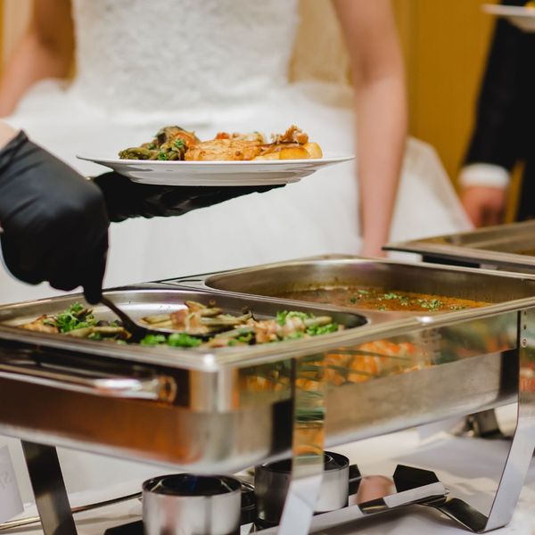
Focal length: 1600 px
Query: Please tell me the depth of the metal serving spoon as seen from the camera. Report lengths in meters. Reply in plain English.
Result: The depth is 1.37 metres.
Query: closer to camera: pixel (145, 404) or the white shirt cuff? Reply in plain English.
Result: Pixel (145, 404) is the nearer one.
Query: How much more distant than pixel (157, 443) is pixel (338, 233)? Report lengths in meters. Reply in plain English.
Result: My estimate is 0.94 metres.
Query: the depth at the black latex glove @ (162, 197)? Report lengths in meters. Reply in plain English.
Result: Approximately 1.56 metres.
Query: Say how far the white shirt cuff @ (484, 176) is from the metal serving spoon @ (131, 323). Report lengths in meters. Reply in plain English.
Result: About 1.48 metres.
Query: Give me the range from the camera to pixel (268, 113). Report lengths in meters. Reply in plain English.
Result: Maybe 2.26 metres.
